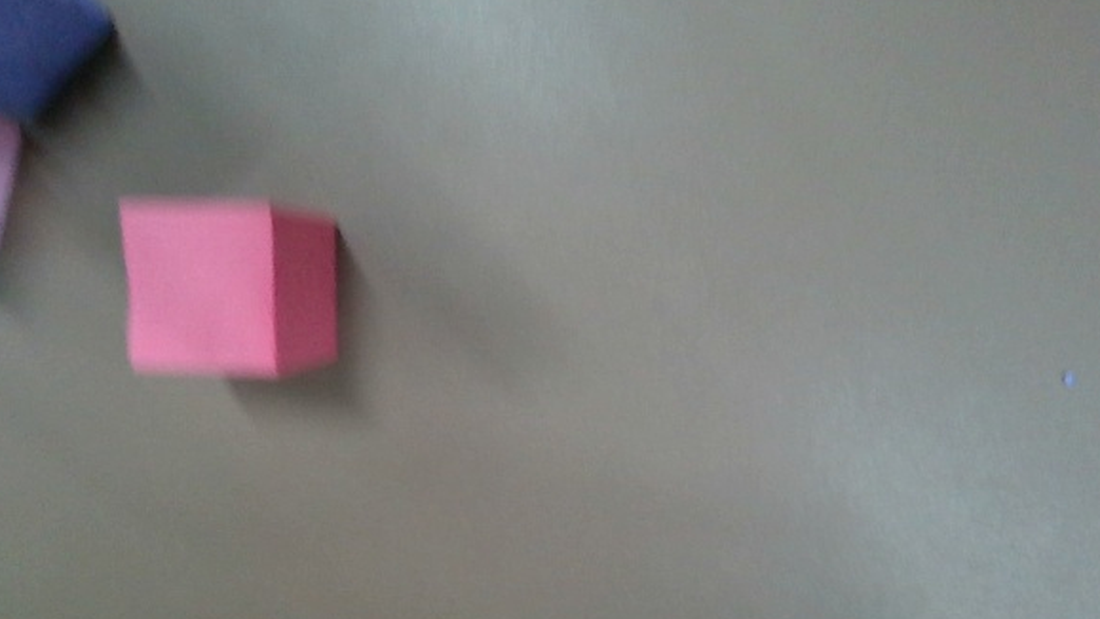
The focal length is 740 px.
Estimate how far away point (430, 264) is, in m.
0.320
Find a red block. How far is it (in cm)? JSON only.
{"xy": [230, 287], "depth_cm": 26.9}
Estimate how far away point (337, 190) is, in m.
0.319
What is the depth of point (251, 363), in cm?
27.3
